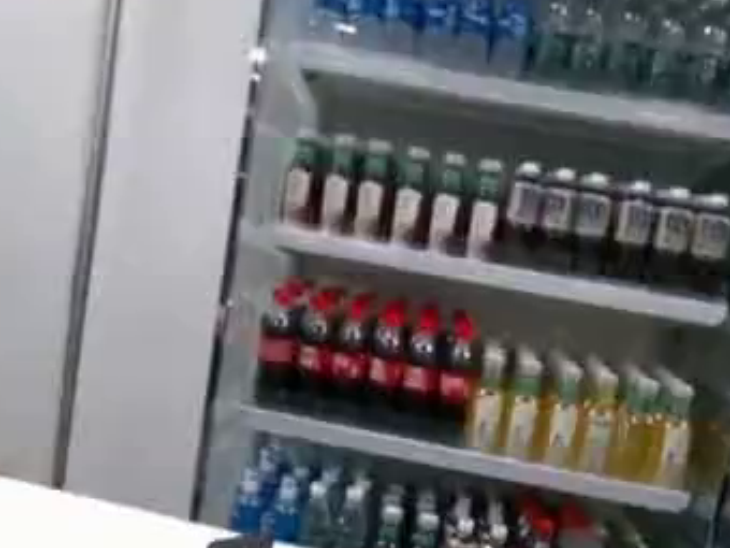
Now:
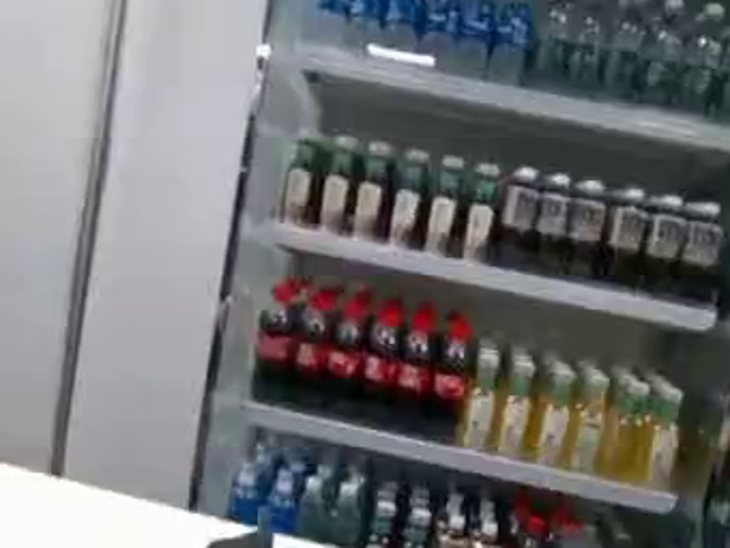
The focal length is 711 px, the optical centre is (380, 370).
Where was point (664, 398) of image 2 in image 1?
[674, 395]
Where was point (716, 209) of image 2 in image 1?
[724, 201]
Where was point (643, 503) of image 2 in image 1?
[654, 503]
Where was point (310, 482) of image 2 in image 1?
[314, 488]
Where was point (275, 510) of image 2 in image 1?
[279, 516]
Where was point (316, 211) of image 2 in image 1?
[317, 212]
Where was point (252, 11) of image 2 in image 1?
[246, 13]
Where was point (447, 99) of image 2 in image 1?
[447, 96]
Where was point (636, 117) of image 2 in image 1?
[640, 108]
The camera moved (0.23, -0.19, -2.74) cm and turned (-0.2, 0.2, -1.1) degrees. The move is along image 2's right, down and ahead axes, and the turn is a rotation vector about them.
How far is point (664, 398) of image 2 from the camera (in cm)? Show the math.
Same point in image 1: (674, 395)
Lens distortion: small
Without the rotation = (674, 395) rotated by (0.2, -0.2, 1.1) degrees = (671, 398)
Shift in x = 671 − 664 = 7 px, too small to triangulate
Depth ≈ 137.4 cm
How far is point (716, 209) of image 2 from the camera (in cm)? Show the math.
Same point in image 1: (724, 201)
Lens distortion: small
Without the rotation = (724, 201) rotated by (0.2, -0.2, 1.1) degrees = (724, 205)
Shift in x = 724 − 716 = 8 px, too small to triangulate
Depth ≈ 136.1 cm
